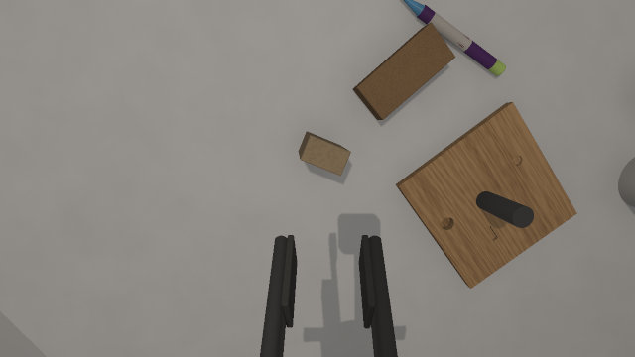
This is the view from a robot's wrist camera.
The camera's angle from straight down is 12 deg.
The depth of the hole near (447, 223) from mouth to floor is 10 millimetres.
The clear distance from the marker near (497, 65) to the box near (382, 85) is 4 millimetres.
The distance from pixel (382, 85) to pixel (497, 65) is 129 millimetres.
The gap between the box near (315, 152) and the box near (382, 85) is 48 millimetres.
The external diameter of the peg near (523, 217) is 22 millimetres.
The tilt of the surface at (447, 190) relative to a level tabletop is 0 deg.
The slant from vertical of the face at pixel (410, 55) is 90 deg.
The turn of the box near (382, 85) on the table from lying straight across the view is 41 deg.
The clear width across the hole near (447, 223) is 15 millimetres.
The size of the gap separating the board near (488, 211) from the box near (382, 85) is 73 millimetres.
